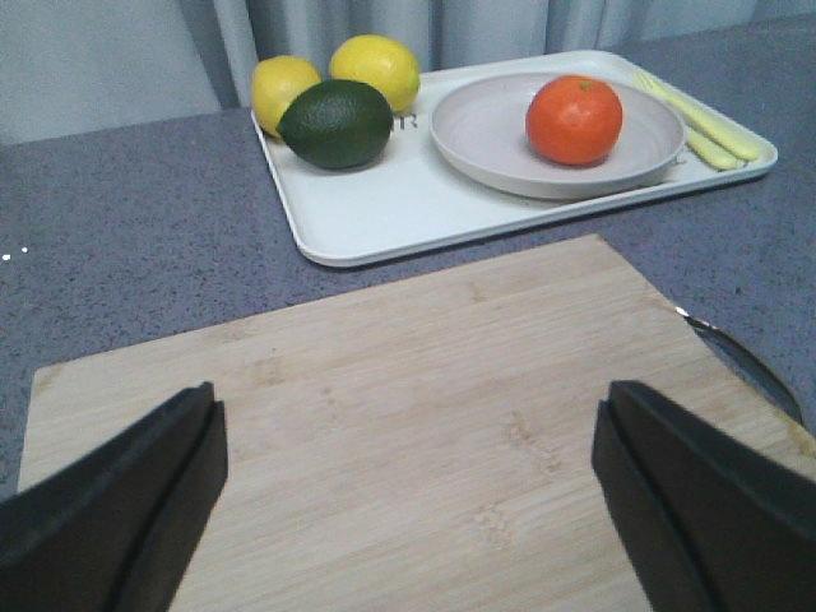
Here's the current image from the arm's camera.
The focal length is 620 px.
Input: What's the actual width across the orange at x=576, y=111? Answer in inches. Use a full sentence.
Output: Side to side, the width of the orange at x=576, y=111 is about 2.8 in.
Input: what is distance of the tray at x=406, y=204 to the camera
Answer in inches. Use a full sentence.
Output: From the lens, the tray at x=406, y=204 is about 18.1 in away.
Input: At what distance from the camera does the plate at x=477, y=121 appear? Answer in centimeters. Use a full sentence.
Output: The distance between the lens and the plate at x=477, y=121 is 56.6 cm.
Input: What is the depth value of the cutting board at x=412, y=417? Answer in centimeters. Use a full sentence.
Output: Relative to the camera, the cutting board at x=412, y=417 sits at a depth of 29.3 cm.
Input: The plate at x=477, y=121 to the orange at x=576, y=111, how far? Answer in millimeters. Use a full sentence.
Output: distance from the plate at x=477, y=121 to the orange at x=576, y=111 is roughly 125 mm
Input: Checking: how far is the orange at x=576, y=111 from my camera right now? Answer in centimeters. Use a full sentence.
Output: The z-distance from the camera to the orange at x=576, y=111 is 45.8 cm.
